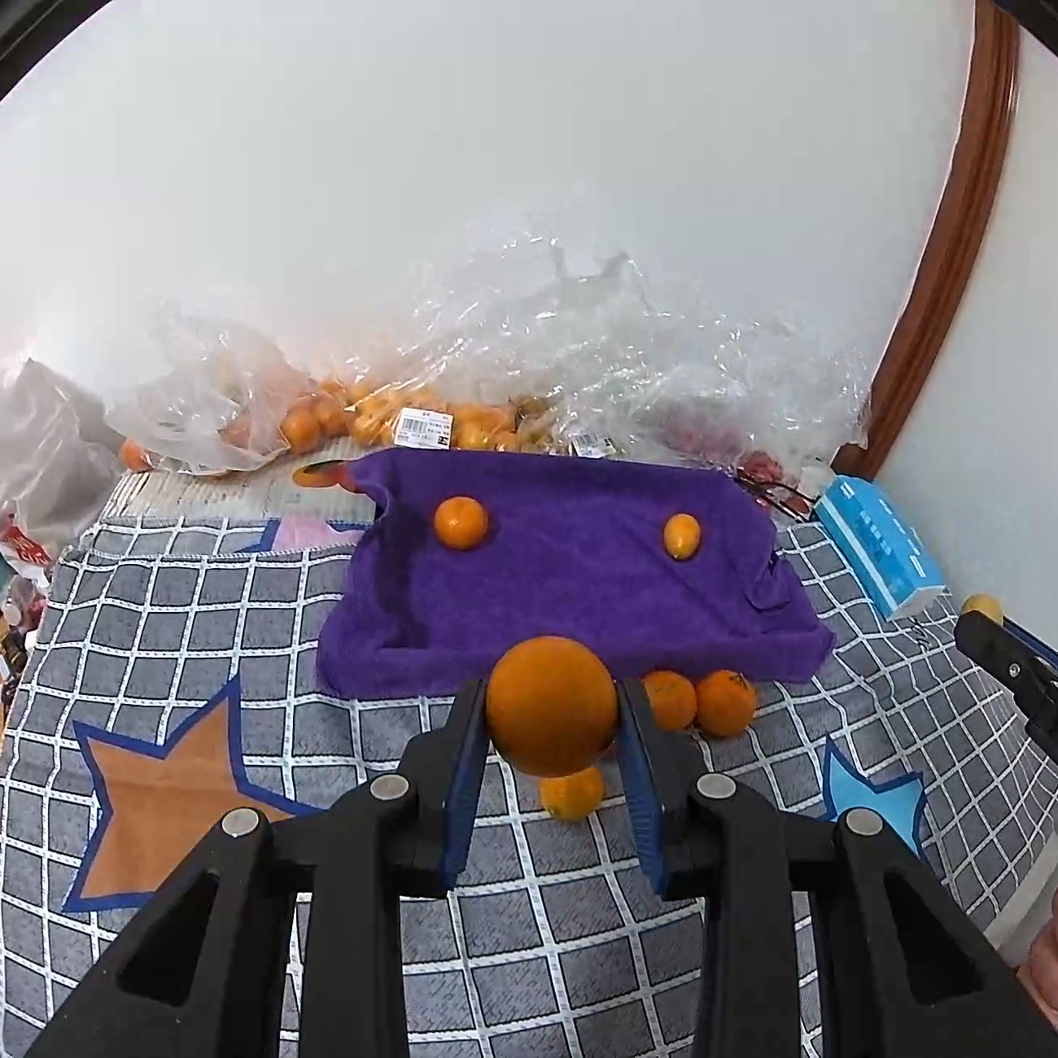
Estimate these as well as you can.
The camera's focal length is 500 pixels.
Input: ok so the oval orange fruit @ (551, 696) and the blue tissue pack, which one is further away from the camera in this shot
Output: blue tissue pack
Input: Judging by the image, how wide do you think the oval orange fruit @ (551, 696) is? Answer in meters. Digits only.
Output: 0.028
